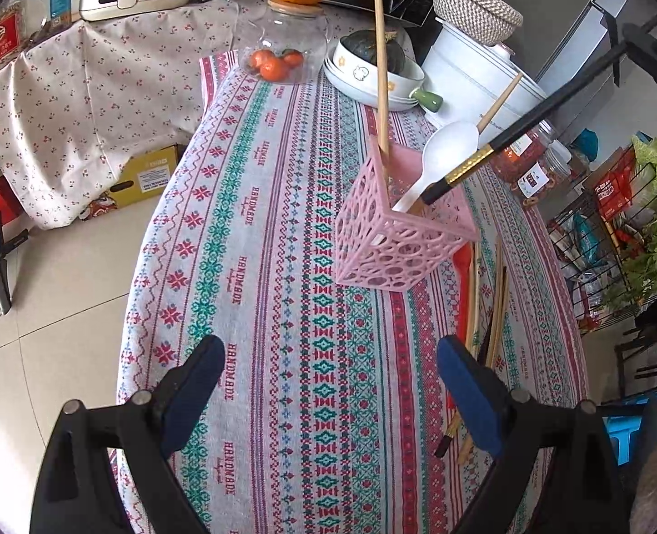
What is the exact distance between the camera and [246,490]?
136 mm

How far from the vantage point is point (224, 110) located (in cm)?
28.0

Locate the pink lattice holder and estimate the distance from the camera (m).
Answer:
[400, 230], 0.163 m

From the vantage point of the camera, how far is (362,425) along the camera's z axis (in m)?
0.181

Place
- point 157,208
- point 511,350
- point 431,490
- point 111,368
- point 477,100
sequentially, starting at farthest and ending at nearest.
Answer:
1. point 111,368
2. point 477,100
3. point 511,350
4. point 157,208
5. point 431,490

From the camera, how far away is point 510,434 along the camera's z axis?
0.054m

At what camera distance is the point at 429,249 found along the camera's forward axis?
182 millimetres

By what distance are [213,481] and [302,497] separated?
0.200 feet

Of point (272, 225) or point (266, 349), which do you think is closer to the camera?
point (266, 349)

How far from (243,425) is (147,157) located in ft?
1.685

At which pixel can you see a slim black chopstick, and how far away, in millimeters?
(529,119), 115 millimeters

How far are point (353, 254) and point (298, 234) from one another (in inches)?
2.59

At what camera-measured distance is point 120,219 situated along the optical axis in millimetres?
487

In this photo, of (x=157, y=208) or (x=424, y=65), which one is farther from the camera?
(x=424, y=65)

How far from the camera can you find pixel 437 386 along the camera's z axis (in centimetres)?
21.1

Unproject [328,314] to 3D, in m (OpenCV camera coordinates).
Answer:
(0.000, 0.037, 0.215)

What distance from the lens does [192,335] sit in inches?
6.91

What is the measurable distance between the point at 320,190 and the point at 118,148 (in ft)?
1.365

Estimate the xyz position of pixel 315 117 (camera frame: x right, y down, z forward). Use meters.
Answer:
(-0.017, -0.192, 0.323)
